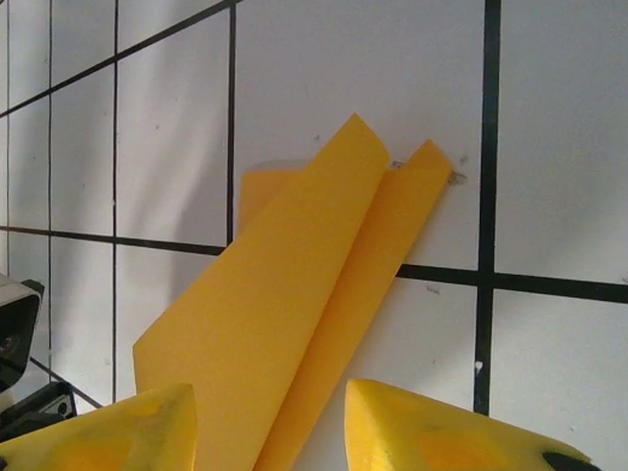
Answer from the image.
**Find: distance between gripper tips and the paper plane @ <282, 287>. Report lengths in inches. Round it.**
2 inches

